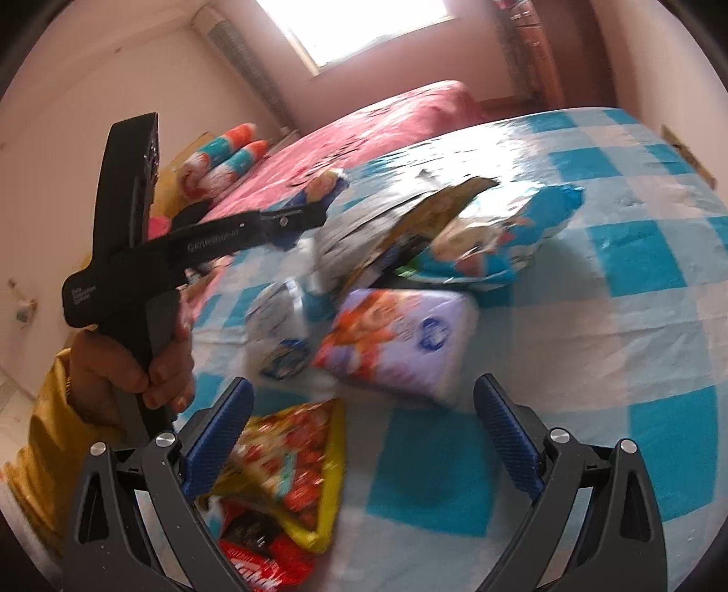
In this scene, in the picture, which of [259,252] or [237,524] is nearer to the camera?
[237,524]

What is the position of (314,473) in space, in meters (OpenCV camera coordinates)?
(-0.025, 0.083, 0.114)

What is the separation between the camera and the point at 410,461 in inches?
4.35

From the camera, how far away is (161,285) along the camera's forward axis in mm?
104

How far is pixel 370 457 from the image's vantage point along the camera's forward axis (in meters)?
0.12

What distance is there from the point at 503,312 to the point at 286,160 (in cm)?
150.1

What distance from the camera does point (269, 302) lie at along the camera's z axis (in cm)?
21.2

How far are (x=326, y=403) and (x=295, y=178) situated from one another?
2.970 ft

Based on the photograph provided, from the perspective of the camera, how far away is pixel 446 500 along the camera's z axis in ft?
0.30

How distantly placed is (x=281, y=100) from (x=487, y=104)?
80.06 inches

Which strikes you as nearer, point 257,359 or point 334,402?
point 334,402

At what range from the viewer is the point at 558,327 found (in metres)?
0.11

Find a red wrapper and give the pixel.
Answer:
(264, 560)

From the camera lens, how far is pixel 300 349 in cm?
17.1

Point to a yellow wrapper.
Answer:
[296, 464]

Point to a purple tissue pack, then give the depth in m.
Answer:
[401,342], 0.123 m

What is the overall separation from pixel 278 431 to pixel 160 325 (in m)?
0.09

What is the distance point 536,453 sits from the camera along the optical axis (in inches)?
2.36

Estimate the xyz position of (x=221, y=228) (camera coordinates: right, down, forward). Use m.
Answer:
(-0.068, -0.034, 0.116)
